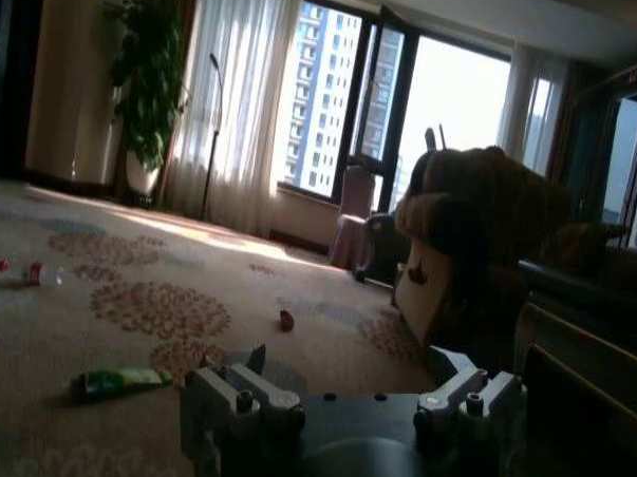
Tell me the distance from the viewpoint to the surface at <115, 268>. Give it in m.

1.781 metres.

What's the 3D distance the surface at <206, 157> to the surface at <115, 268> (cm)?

245.6 centimetres.

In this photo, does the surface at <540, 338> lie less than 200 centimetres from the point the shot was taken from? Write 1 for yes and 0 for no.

1

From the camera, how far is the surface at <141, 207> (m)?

3.517 metres.

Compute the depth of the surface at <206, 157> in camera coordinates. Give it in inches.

160.5 inches.

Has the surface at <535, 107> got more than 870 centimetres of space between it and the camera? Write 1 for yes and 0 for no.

0

